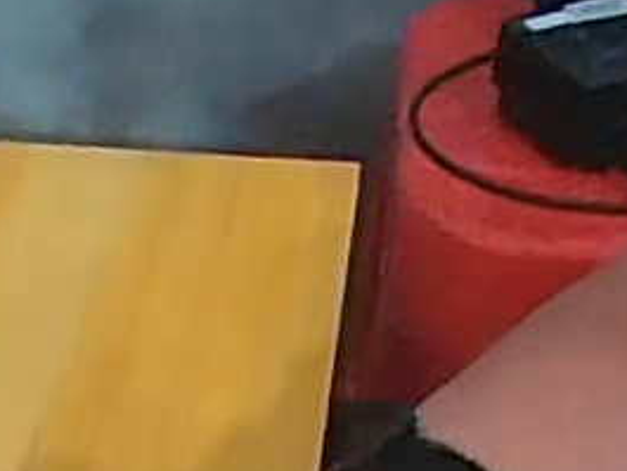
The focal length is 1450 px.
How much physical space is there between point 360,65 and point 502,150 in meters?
0.353

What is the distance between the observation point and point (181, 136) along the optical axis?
1.107 metres

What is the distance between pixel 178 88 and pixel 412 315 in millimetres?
438

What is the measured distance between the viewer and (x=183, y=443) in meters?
0.491

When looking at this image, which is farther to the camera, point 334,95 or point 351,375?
point 334,95

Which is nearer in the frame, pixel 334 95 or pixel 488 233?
pixel 488 233

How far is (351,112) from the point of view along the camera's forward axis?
110.9 centimetres

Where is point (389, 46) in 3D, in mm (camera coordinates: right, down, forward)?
(53, -136, 1057)

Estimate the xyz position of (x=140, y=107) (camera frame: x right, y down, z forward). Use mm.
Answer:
(-127, -95, 1068)

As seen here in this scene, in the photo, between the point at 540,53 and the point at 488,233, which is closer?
the point at 488,233

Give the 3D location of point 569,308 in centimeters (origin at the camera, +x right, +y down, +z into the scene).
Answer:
(7.0, 2.0, 41.6)

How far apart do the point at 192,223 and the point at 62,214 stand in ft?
0.186

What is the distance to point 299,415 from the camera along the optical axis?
1.662 feet

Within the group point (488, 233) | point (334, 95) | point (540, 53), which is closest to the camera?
point (488, 233)

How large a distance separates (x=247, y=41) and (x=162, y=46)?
0.198 feet

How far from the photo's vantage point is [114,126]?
1.079 meters

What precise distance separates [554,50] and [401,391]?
0.199 m

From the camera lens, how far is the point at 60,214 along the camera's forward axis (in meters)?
0.620

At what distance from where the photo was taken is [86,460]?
0.469 meters

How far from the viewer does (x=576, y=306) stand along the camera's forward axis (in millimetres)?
414

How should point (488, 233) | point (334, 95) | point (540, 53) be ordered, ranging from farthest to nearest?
point (334, 95) > point (540, 53) > point (488, 233)

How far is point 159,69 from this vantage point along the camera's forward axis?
103.6 cm

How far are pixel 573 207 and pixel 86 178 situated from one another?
0.211 metres
